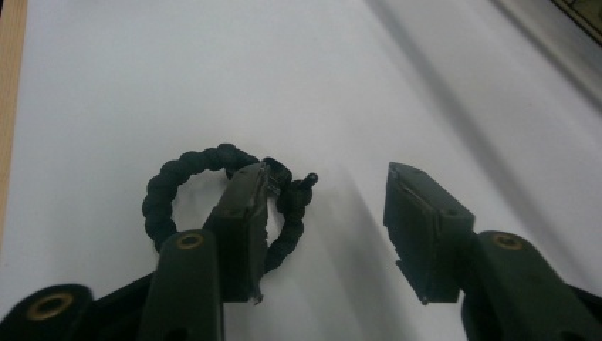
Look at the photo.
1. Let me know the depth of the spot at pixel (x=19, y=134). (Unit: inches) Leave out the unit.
5.6
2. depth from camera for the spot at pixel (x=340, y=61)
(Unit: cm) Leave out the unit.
16.1
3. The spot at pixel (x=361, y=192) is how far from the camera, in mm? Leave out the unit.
128
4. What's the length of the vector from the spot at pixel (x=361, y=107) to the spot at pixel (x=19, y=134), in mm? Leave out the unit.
160
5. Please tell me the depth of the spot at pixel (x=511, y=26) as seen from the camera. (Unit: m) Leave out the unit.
0.173
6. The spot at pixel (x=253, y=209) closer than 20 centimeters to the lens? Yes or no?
Yes.
